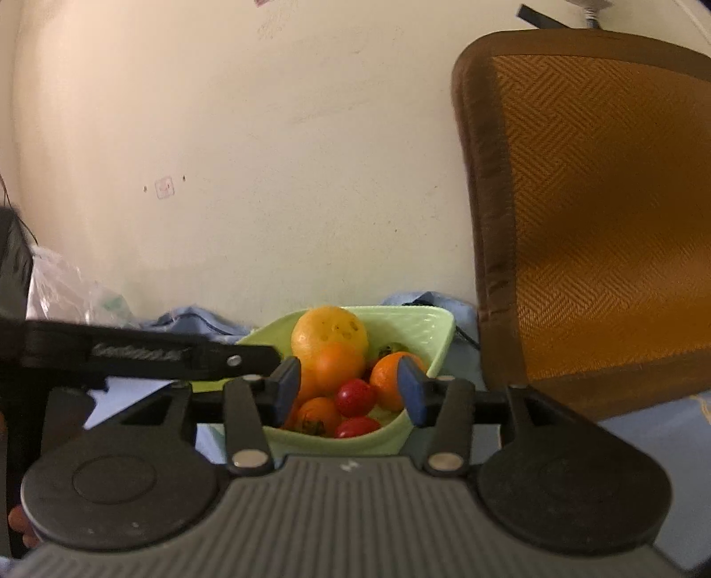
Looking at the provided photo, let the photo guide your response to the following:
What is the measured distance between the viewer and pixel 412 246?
31.1 cm

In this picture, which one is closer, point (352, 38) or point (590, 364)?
point (590, 364)

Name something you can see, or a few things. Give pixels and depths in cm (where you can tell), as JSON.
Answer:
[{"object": "brown woven cushion", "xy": [595, 212], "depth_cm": 22.2}, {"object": "clear plastic bag", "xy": [76, 293]}, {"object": "bowl", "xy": [422, 329], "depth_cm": 27.5}]

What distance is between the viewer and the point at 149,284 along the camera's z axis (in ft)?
1.443

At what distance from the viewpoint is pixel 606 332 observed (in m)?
0.218

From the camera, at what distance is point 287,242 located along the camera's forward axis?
1.141 ft

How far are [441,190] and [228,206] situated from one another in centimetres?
23.0

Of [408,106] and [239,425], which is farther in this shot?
[408,106]

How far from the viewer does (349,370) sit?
0.252m

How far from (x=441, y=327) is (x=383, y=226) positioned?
11.5cm

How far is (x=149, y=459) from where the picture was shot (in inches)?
2.00

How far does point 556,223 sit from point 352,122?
0.669 ft

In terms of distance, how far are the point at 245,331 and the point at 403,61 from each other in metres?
0.346

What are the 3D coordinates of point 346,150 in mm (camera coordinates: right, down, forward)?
(1, -127, 293)

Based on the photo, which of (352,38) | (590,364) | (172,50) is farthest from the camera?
(172,50)

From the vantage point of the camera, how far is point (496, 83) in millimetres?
207

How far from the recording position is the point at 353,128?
0.930 ft

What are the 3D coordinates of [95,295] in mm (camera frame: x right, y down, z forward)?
(-367, 14, 386)
